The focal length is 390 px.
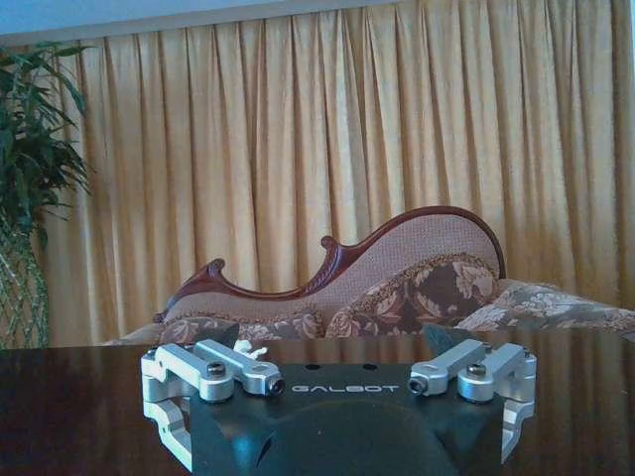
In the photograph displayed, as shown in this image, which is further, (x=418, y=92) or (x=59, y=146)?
(x=418, y=92)

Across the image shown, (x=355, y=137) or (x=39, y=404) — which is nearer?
(x=39, y=404)

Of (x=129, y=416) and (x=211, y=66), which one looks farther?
(x=211, y=66)

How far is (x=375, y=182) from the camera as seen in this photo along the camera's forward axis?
2.419m

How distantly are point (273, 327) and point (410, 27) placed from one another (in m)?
1.991

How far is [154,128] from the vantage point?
2502 millimetres

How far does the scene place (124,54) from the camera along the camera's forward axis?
8.223 ft

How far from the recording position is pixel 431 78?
237.6 cm

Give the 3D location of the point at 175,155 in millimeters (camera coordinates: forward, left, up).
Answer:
(2499, 891, 555)

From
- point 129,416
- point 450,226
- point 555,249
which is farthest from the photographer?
point 555,249

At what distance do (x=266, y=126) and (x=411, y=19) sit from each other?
1111 millimetres

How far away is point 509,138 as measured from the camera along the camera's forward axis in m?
2.331

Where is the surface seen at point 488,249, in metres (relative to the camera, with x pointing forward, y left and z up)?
(1.789, -0.811, -0.039)

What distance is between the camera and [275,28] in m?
2.427

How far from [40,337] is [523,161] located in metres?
2.855

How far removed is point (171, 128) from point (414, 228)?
168.2 centimetres

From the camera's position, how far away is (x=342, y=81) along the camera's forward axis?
237.8 centimetres

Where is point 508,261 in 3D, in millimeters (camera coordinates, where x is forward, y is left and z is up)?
(2338, -1181, -123)

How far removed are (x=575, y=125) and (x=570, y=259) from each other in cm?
80.8

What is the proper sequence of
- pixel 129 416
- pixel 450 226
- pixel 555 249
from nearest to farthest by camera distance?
1. pixel 129 416
2. pixel 450 226
3. pixel 555 249

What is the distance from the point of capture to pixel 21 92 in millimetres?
1991

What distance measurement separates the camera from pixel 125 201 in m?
2.529

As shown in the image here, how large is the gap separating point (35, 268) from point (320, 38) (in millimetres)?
2072
